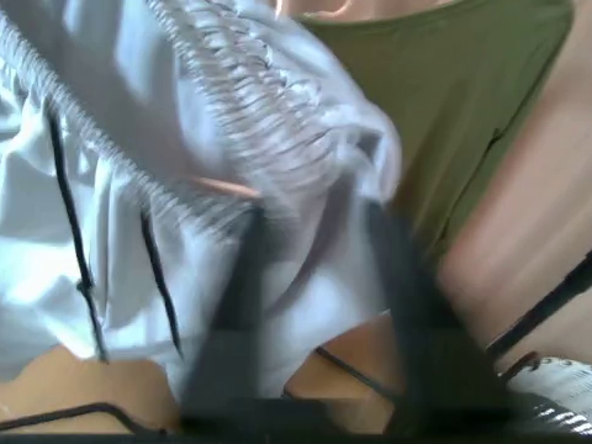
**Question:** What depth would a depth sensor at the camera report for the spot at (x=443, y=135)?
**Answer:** 45.4 cm

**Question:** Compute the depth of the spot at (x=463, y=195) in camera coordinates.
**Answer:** 55.3 cm

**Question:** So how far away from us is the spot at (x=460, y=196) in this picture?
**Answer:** 55.7 cm

